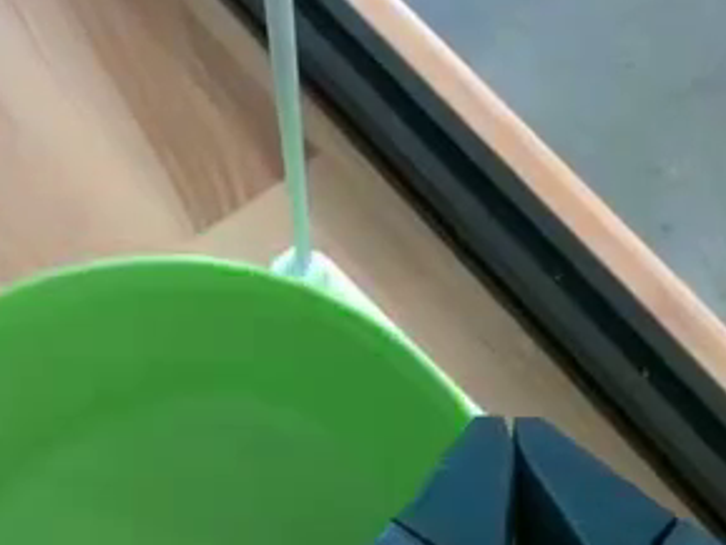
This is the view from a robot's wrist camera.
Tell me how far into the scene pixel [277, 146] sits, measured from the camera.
22.7 cm
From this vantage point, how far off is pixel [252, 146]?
22.7 cm
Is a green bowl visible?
Yes
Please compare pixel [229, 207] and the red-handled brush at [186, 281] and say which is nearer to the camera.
I'd need a view that shows the red-handled brush, and this one doesn't.
